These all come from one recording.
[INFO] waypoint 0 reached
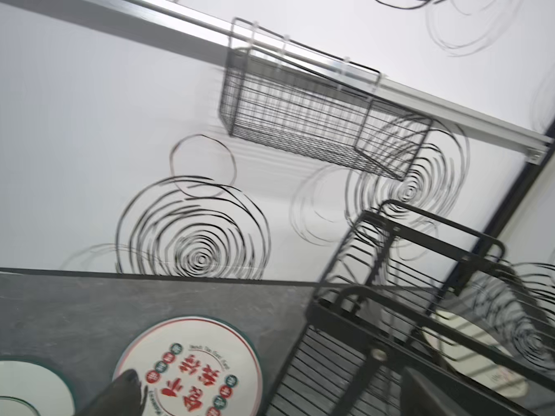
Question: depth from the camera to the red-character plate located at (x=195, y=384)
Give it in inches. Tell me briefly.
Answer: The depth is 14.4 in.

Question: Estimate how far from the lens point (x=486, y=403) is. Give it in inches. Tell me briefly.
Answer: It's about 6.5 in away.

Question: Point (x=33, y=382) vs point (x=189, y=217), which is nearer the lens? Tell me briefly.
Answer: Point (x=33, y=382) sits closer.

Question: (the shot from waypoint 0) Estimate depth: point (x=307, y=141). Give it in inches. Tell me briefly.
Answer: The camera is 21.1 in from point (x=307, y=141).

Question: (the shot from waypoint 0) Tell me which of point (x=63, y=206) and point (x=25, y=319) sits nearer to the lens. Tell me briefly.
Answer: Should be point (x=25, y=319).

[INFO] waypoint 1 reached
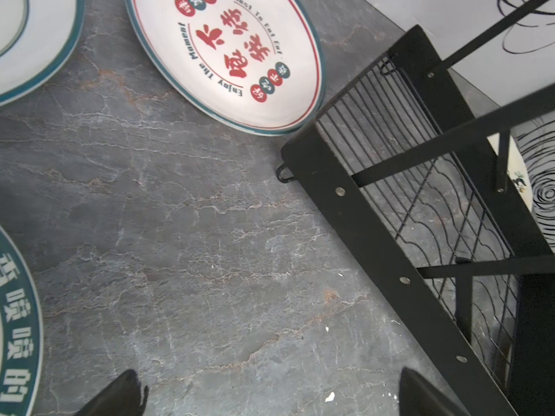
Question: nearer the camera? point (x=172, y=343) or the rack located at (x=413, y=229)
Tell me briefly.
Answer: Point (x=172, y=343) is closer.

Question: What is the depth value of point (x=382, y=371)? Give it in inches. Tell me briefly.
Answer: Roughly 11.0 in.

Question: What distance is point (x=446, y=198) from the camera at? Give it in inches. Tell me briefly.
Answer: It's about 15.5 in away.

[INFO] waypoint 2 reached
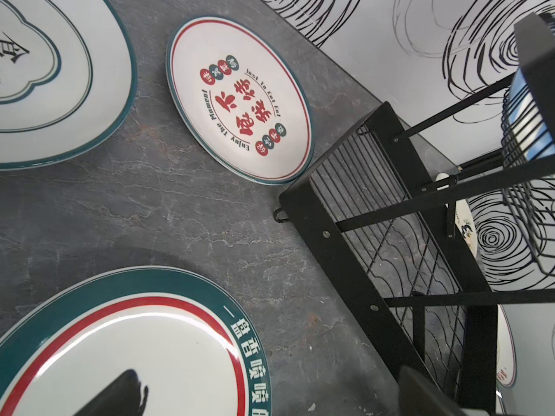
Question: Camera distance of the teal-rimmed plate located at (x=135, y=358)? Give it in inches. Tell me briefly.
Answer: About 7.7 in.

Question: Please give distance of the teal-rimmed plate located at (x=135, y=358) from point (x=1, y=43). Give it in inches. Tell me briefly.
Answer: About 9.4 in.

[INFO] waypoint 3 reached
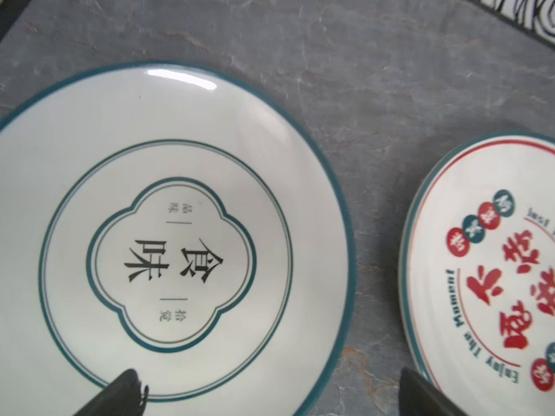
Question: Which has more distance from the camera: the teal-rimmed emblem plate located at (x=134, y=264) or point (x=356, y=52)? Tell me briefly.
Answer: Point (x=356, y=52) is further away.

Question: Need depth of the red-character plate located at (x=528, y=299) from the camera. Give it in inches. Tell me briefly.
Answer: It's 7.4 in away.

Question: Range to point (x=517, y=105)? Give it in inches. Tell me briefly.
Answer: 9.2 in from the camera.

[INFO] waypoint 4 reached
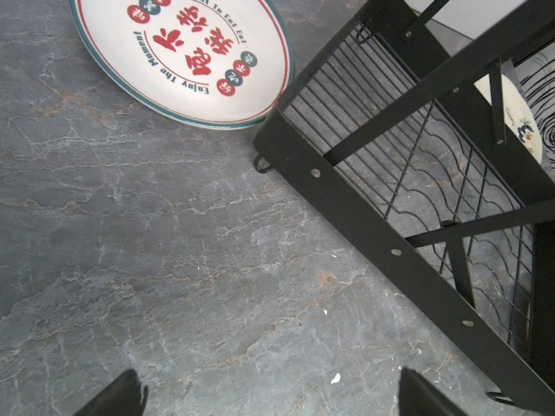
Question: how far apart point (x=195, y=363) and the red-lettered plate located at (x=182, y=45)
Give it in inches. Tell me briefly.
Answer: Somewhere around 10.4 in.

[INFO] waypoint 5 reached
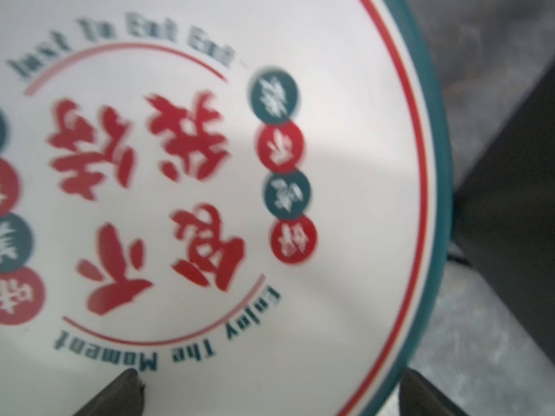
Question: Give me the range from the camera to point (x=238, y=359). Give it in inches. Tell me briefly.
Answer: Maybe 4.2 in.

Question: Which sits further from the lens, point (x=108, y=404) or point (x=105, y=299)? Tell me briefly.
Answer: Point (x=105, y=299) sits farther back.

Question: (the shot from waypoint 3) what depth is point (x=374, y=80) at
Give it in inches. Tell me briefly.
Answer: About 8.4 in from the camera.

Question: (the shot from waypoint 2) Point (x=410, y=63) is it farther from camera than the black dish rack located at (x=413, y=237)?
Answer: yes

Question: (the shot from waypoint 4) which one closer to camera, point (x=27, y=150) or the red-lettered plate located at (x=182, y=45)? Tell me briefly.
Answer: Point (x=27, y=150) is nearer the lens.

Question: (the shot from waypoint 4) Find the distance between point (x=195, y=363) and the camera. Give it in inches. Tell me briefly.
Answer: Depth: 7.7 in.

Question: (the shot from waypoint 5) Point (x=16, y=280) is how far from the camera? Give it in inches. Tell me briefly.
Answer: It's 3.7 in away.

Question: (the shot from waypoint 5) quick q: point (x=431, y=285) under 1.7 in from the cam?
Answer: no

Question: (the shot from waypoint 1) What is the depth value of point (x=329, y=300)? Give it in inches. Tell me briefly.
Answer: Roughly 10.6 in from the viewpoint.

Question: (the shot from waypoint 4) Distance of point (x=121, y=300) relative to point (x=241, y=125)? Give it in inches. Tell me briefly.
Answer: My estimate is 6.4 in.

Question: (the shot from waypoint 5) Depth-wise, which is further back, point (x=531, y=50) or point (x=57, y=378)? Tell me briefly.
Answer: Point (x=531, y=50) is further.

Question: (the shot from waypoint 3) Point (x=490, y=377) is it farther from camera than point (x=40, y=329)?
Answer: yes

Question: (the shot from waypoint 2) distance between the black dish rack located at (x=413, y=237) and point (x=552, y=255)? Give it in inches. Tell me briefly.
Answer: Close to 18.7 in.

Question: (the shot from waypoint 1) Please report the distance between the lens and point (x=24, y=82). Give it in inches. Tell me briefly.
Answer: The camera is 6.5 in from point (x=24, y=82).

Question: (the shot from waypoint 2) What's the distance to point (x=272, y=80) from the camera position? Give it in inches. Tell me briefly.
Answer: Around 15.3 in.

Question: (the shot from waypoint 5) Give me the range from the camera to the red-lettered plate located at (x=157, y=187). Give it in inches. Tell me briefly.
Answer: Depth: 4.1 in.

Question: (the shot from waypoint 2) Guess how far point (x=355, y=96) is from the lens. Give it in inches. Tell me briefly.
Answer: 21.6 in from the camera.

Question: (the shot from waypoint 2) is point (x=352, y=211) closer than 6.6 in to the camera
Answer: no

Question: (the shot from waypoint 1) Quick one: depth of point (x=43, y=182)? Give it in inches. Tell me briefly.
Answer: That's 6.9 in.

